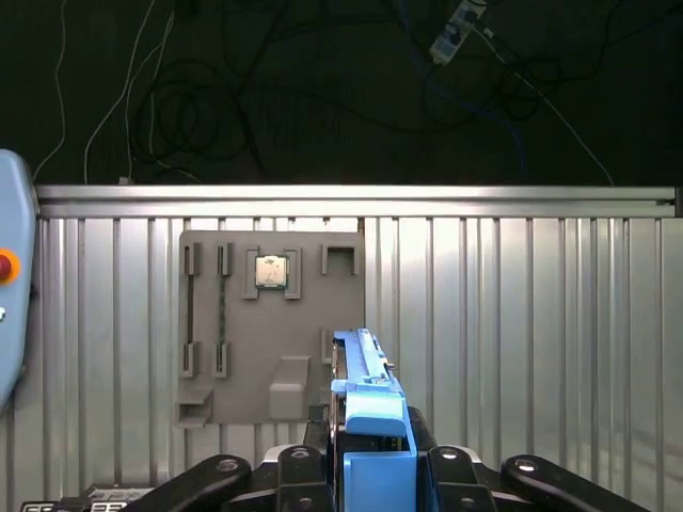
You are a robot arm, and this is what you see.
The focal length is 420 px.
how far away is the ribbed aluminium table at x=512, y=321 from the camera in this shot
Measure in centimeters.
about 49.3 cm
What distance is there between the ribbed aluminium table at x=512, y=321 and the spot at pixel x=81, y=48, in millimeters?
about 1489 mm
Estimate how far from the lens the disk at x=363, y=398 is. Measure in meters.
about 0.131 m
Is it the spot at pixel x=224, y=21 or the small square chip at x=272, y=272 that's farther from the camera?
the spot at pixel x=224, y=21
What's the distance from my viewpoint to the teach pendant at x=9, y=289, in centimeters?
about 43.6 cm
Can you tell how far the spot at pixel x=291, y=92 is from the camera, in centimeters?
about 130.9 cm
